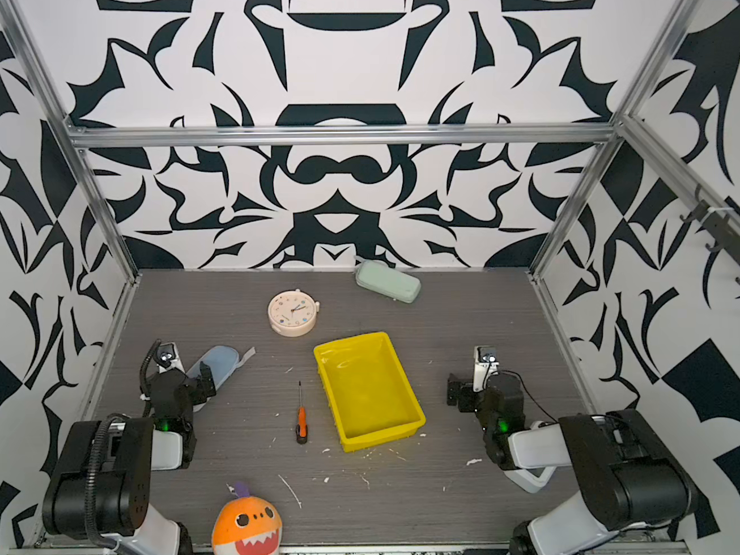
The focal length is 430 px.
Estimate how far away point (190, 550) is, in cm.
69.6
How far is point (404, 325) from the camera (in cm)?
112.9
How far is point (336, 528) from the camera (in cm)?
80.5
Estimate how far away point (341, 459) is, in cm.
89.0
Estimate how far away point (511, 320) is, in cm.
113.2
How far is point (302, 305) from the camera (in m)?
1.121
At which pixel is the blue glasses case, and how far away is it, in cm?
(222, 360), 101.8 cm
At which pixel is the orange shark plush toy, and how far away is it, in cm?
(245, 537), 71.3 cm
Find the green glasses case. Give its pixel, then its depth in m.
(375, 276), 1.193 m
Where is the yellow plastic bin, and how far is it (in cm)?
(373, 400), 98.7 cm
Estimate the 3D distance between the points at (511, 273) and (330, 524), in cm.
86.7
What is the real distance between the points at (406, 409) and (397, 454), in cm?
9.8
